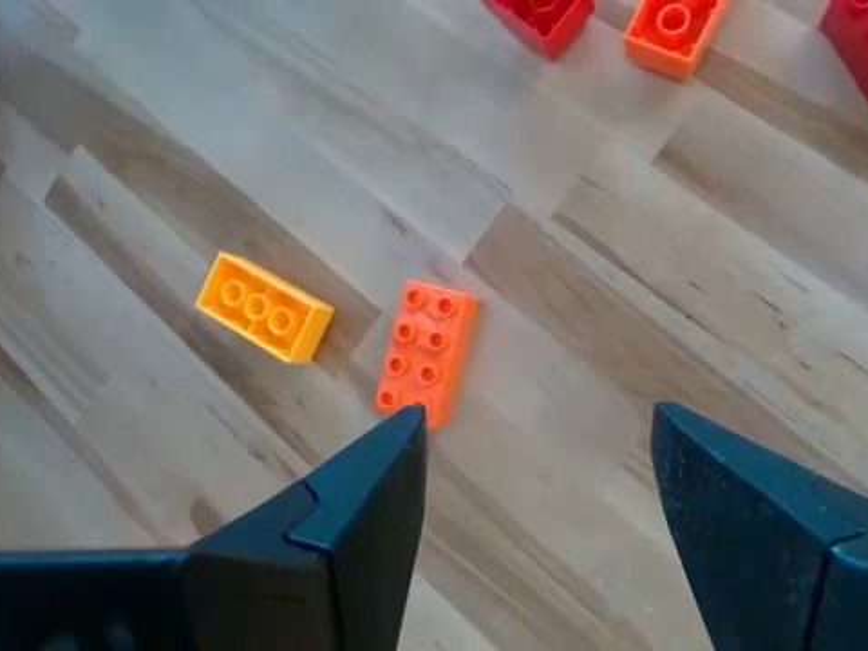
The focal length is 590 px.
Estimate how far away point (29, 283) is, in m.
0.360
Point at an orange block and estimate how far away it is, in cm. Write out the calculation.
Position in the image: (427, 349)
Endpoints: (387, 344), (464, 364)
Span in pixels = √((464 - 387)² + (364 - 344)²) = 80 px
True span ≈ 3.8 cm
Distance from the camera = focal length · true span / span in pixels = 590 · 3.8 / 80 = 28.0 cm
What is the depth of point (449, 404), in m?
0.283
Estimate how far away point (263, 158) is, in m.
0.324
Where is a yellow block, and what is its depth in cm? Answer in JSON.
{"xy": [264, 306], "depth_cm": 29.1}
